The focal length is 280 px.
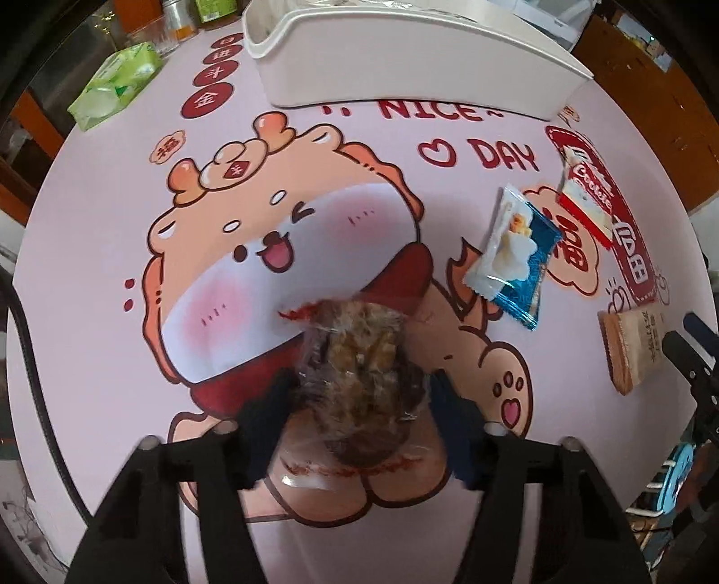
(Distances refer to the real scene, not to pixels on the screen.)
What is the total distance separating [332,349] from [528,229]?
0.125 m

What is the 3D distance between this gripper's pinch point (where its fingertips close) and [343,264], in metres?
0.056

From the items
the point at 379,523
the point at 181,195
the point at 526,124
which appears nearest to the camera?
the point at 379,523

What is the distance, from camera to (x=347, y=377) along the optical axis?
0.097 m

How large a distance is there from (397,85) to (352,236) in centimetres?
13.6

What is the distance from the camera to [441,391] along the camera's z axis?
0.097 m

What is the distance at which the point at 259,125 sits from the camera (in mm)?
165

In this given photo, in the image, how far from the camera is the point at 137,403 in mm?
114

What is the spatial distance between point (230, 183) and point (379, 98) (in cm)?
13.2

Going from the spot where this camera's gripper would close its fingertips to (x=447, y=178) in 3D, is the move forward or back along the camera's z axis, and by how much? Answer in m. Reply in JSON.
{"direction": "forward", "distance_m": 0.029}

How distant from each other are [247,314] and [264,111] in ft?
0.533

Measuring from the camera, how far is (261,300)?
0.435ft

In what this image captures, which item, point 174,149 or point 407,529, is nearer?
point 407,529

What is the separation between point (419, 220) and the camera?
5.86 inches

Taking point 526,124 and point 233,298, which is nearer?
point 233,298

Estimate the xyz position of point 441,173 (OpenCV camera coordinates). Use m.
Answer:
(0.054, -0.085, 0.160)

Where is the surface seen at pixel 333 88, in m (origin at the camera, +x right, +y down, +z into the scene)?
(-0.017, -0.158, 0.156)

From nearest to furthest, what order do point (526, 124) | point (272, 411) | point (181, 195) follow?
point (272, 411) → point (181, 195) → point (526, 124)

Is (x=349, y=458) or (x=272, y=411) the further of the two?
(x=349, y=458)

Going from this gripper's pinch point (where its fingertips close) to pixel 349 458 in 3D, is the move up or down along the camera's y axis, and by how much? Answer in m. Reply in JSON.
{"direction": "down", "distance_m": 0.037}

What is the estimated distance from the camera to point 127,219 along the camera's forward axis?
5.58 inches

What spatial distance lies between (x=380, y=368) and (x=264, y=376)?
0.197 ft

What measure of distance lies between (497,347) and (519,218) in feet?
0.244

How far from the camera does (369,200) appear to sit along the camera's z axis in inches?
5.93

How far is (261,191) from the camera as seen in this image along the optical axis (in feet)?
0.489

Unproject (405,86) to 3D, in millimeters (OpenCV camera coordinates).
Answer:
(37, -168, 162)

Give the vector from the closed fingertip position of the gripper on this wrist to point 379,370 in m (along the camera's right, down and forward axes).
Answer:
(0.008, -0.011, -0.033)
